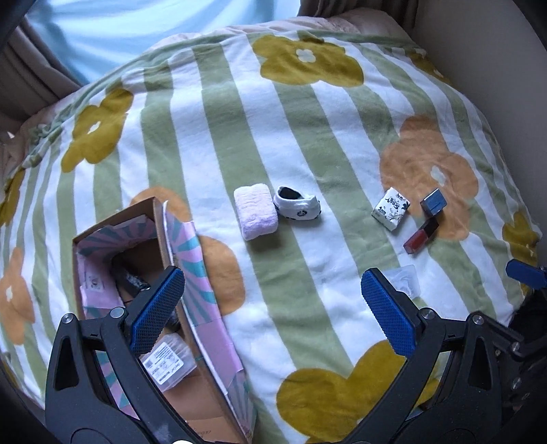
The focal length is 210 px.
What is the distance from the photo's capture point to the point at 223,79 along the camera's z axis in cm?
39.2

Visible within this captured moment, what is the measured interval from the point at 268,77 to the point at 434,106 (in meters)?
0.382

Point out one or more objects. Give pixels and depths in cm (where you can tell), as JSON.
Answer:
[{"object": "clear labelled case", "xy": [167, 361]}, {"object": "cardboard box", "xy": [161, 239], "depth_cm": 19.9}, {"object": "pink towel", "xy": [255, 210], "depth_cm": 27.6}, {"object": "black roll", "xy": [131, 278], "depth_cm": 24.6}, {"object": "small white shoe", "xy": [297, 207], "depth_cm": 28.4}]

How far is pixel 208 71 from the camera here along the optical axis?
0.408 meters

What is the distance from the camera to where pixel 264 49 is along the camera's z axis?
40.8 centimetres

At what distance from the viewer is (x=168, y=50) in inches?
15.75

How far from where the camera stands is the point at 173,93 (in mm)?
384

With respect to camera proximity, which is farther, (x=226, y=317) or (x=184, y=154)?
(x=184, y=154)

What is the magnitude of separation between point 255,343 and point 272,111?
1.229ft

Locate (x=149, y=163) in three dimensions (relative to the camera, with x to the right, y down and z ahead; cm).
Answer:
(-23.0, -8.6, 33.5)

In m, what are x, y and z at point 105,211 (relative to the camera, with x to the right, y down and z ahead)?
(-0.312, 0.003, 0.301)

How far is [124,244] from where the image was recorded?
0.263 meters

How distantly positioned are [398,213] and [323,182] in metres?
0.134

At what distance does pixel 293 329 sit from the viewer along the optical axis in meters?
0.253

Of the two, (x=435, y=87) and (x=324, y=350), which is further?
(x=435, y=87)

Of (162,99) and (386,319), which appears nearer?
(386,319)

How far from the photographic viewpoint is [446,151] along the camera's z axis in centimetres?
34.2

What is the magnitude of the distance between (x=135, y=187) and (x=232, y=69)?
334 millimetres
